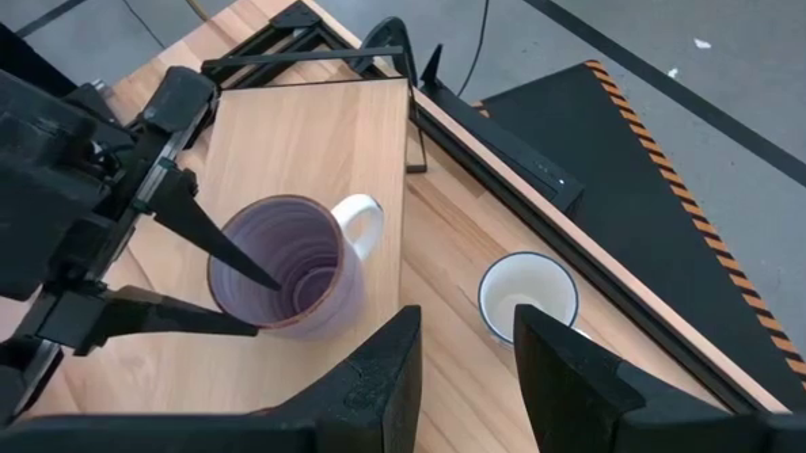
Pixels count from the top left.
range to the lavender mug at (285, 229) from gripper tips (cm) = 19.6
